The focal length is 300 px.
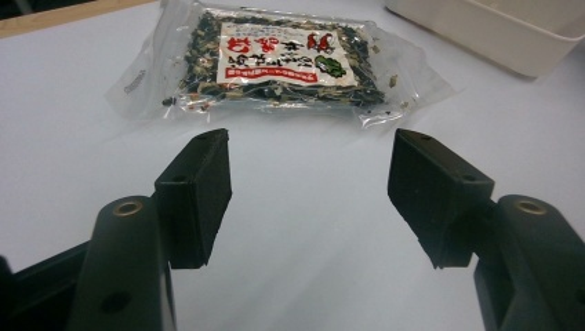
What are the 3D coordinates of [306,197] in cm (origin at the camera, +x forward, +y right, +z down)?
(20.0, 1.0, 2.1)

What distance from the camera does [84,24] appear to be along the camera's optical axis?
0.968 ft

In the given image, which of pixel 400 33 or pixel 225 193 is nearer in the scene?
pixel 225 193

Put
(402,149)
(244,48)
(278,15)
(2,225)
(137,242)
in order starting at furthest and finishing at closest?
(278,15), (244,48), (2,225), (402,149), (137,242)

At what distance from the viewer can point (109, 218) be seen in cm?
6.9

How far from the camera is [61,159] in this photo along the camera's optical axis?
19.4 cm

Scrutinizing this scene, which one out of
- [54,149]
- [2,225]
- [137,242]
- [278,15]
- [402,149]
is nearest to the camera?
[137,242]

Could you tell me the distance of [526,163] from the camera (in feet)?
0.824

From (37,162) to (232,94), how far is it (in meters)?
0.135

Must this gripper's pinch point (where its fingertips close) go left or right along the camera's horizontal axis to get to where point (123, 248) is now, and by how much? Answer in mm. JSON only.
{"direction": "left", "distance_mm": 39}

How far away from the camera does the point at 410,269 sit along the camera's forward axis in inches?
6.99

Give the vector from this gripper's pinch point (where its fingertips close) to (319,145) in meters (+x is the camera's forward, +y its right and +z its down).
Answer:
(0.125, 0.016, -0.011)

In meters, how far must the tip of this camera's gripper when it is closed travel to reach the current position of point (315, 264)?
0.089

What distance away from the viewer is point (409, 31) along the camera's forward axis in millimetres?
379

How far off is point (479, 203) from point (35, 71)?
0.321 meters

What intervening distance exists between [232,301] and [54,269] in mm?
102

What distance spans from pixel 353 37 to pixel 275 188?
0.672 ft

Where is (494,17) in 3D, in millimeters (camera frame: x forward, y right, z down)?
(317, 216, -159)

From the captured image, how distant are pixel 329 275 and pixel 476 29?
0.334 meters

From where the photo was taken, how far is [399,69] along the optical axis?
0.284 metres

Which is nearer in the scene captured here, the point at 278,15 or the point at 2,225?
the point at 2,225

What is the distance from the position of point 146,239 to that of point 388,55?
0.297 metres

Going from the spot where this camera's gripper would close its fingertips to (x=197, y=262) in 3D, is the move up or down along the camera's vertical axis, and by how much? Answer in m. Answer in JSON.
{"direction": "down", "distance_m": 0.031}

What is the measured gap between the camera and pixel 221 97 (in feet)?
0.756

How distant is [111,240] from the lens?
0.063 meters

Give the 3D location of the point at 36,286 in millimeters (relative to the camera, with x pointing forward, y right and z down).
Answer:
(63, -55, 26)

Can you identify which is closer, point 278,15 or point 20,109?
point 20,109
